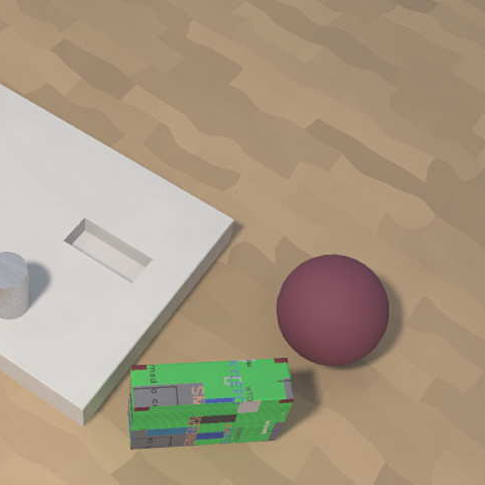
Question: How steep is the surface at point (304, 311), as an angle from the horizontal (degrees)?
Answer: 51

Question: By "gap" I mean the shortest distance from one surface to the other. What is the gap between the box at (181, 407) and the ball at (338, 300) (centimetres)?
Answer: 1.6

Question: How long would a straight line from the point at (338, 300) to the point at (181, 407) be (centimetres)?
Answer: 7.0

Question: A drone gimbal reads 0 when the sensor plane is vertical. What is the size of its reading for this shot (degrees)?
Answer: 55

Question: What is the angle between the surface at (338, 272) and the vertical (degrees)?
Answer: 78

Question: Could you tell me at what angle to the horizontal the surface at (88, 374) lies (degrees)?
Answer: 0

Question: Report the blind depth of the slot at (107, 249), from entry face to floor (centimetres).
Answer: 0.9

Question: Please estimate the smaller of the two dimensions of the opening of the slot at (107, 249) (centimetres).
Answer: 1.4

